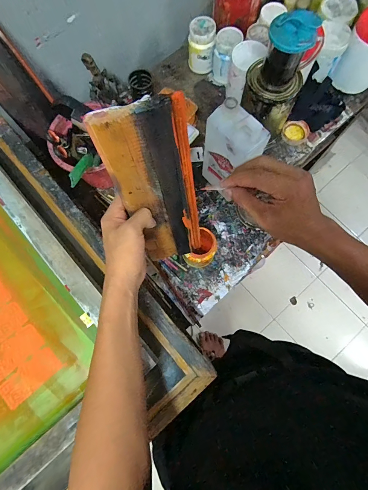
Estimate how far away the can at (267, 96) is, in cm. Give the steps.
Edge pixels: (300, 72), (271, 136)
Real size ≈ 15.4 cm
Apparent size = √((300 − 271)² + (136 − 72)²) = 70 px
Focal length ≈ 270 px
Depth = focal length × real size / apparent size = 270 × 15.4 / 70 = 59.4 cm
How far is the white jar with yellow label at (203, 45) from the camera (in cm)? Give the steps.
Edge pixels: (204, 16), (197, 74)
Real size ≈ 14.4 cm
Apparent size = √((204 − 197)² + (74 − 16)²) = 58 px
Depth = focal length × real size / apparent size = 270 × 14.4 / 58 = 67.0 cm
